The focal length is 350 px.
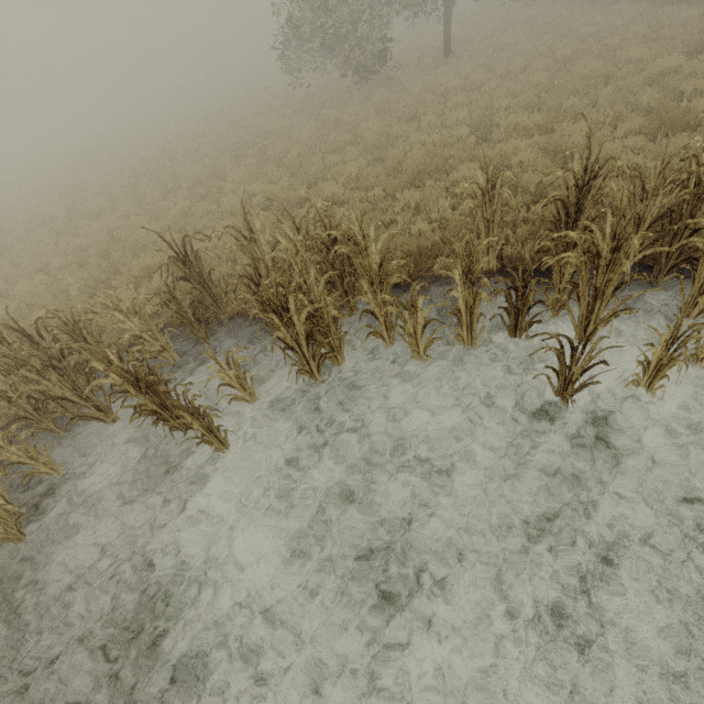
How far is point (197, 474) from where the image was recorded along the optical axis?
15.3 ft

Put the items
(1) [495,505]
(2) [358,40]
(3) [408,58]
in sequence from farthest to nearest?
(3) [408,58]
(2) [358,40]
(1) [495,505]

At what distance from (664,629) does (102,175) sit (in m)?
24.9

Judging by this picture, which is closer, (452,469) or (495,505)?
(495,505)

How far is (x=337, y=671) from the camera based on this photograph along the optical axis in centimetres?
300

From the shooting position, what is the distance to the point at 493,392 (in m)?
4.42

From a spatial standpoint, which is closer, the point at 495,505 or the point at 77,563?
the point at 495,505

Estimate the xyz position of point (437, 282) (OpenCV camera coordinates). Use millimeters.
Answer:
(1460, -1196, 6027)

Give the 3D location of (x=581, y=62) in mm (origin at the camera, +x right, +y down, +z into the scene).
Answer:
(7055, -8916, 10828)

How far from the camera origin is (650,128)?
22.6 feet

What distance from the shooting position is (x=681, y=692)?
2.50m

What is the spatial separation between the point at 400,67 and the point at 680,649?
23.9 m

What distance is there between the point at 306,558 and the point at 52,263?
1192 centimetres

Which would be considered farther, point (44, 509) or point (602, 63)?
point (602, 63)

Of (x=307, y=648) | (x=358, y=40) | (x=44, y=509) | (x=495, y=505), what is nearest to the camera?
(x=307, y=648)

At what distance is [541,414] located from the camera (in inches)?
160

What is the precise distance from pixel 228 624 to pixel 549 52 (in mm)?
18818

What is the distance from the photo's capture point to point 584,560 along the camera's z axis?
3.12 metres

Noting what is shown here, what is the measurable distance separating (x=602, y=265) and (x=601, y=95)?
882 cm

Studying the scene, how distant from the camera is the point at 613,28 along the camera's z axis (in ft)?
43.2

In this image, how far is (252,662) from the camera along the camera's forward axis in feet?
10.4

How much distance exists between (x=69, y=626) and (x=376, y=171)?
10.3m
